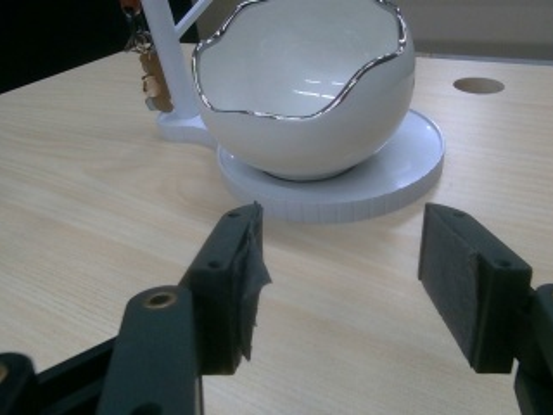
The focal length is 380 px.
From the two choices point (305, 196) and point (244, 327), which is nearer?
point (244, 327)

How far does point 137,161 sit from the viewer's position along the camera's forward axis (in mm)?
316

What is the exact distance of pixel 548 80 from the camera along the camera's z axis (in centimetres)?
36.6

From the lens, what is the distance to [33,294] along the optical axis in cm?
21.0

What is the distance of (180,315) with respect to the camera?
63 millimetres

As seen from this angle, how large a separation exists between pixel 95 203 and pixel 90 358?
23.3cm

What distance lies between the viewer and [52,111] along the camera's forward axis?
0.43m

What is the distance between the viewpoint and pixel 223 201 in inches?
10.11

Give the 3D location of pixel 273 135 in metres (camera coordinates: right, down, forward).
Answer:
(-0.001, -0.036, 0.191)

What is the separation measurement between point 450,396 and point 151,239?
0.18 meters

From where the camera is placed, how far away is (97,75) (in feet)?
1.73

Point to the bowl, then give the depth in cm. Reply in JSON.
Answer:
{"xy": [306, 95], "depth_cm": 27.2}

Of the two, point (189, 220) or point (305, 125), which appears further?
point (189, 220)

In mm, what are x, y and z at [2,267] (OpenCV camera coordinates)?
(-159, 35, 232)

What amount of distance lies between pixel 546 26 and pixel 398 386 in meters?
1.62

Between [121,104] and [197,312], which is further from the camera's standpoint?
[121,104]

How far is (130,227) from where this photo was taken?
24.7 cm

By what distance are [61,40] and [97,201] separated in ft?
2.35
